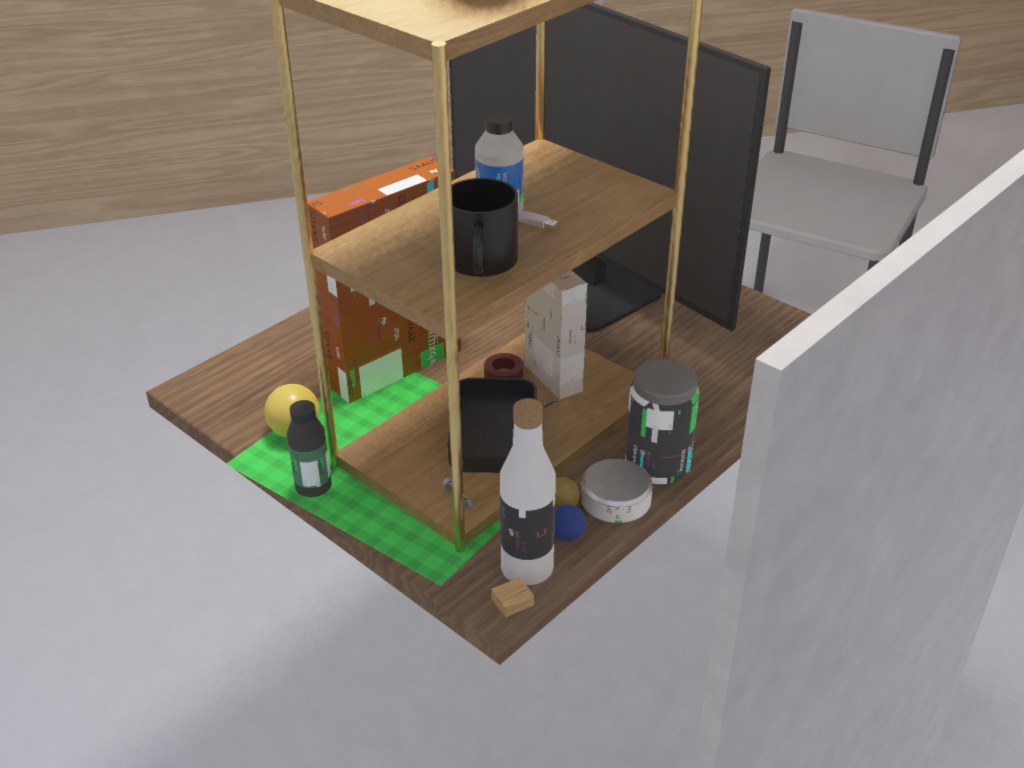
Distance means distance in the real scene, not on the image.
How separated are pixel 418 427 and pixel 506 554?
0.273m

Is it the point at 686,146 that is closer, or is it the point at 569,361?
the point at 686,146

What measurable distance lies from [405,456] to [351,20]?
0.583 m

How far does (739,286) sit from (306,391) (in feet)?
1.913

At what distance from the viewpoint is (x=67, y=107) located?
357.1cm

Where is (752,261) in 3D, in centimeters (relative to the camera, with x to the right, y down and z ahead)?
(74.6, -38.0, 360.3)

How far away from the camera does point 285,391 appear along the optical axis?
4.849 ft

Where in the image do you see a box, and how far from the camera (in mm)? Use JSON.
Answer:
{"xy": [557, 334], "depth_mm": 1490}

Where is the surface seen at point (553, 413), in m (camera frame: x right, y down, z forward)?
(0.054, 0.039, 1.523)

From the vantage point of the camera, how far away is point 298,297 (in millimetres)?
3449

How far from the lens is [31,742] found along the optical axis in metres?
2.212

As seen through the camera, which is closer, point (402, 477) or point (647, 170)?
point (402, 477)

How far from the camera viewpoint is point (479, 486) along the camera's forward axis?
4.628ft

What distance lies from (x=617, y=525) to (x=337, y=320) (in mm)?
444

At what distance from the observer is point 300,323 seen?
172.5 centimetres

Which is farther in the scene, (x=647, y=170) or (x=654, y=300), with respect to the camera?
(x=654, y=300)

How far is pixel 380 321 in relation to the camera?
1.535 metres

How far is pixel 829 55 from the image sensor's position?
296.7 cm

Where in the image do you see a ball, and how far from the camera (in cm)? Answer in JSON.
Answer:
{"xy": [569, 522], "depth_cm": 133.4}
